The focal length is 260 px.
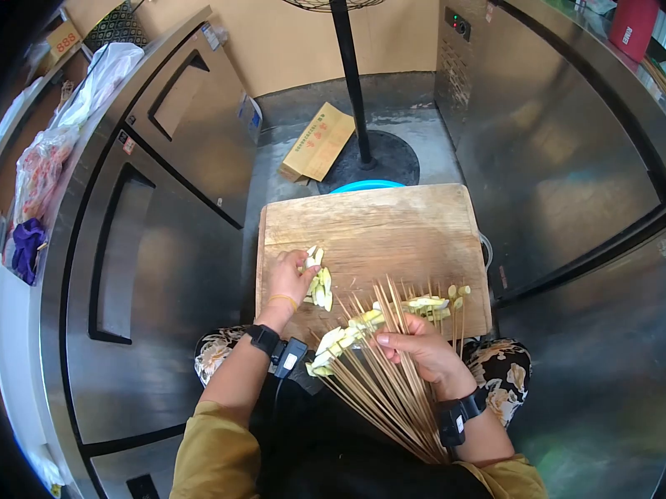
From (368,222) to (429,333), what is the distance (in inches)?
11.51

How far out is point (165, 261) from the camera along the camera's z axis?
50.2 cm

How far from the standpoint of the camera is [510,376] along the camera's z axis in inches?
10.98

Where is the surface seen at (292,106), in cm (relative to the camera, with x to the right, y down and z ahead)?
(-21.2, -69.7, 110.9)

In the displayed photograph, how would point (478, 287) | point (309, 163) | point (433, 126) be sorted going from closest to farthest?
point (478, 287)
point (309, 163)
point (433, 126)

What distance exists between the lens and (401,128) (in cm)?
111.0

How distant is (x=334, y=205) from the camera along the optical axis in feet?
1.880

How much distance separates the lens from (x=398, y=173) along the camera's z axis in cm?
100.6

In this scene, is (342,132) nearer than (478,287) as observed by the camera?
No

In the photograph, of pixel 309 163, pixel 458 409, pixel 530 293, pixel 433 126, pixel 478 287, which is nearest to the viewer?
pixel 458 409

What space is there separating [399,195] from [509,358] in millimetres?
403

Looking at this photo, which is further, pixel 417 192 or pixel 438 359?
pixel 417 192

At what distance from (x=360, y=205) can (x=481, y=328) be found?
36.7cm

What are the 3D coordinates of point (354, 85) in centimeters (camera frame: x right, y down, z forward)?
(4.7, -46.3, 61.6)

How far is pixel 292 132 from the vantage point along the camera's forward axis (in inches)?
47.86

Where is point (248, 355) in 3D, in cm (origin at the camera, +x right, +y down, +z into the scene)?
(-11.9, 14.5, 32.0)

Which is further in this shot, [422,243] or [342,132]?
[342,132]

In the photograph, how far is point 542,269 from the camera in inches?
15.62

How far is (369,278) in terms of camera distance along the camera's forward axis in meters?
0.505

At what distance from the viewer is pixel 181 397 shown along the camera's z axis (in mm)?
423

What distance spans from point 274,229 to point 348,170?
0.537 m

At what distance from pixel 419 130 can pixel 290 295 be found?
106.9 cm

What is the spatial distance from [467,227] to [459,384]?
0.343 meters
